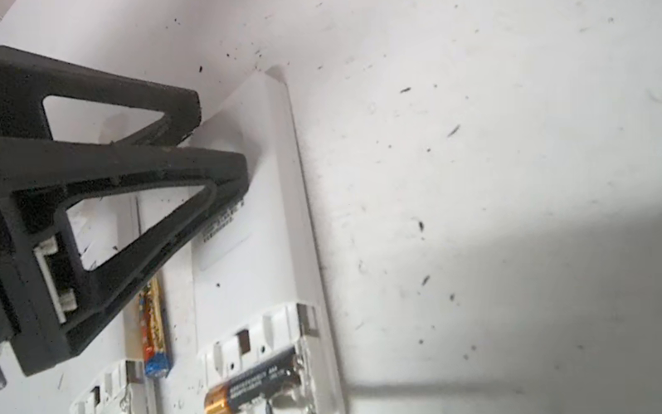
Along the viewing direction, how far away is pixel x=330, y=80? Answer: Roughly 20.3 cm.
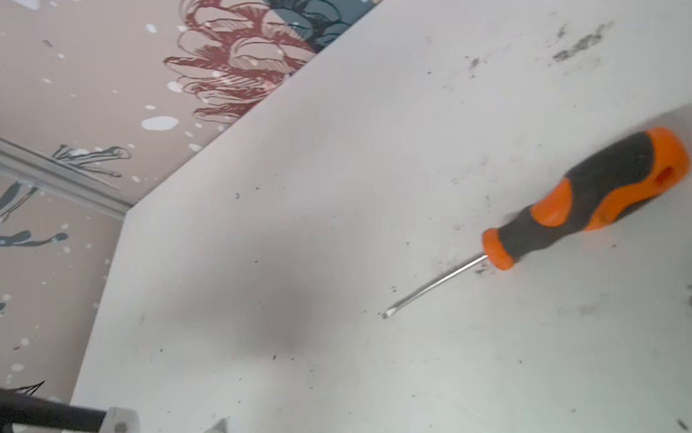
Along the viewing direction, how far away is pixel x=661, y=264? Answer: Roughly 17.1 cm.
